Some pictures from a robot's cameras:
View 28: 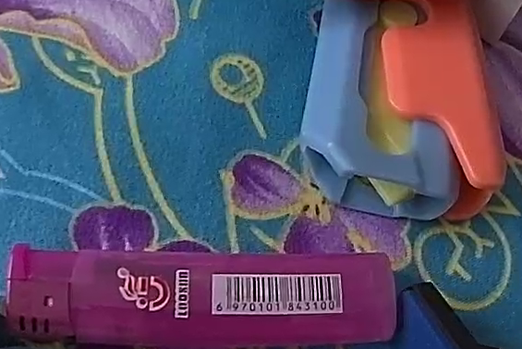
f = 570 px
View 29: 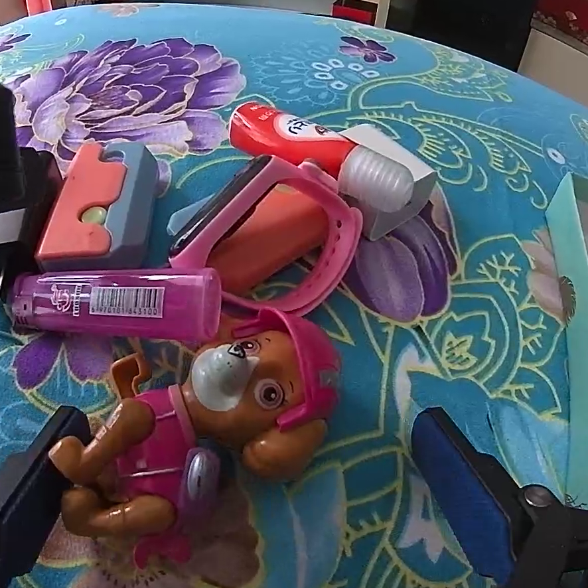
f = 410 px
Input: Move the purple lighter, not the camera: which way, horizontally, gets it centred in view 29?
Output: right
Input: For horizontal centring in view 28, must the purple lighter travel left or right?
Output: right
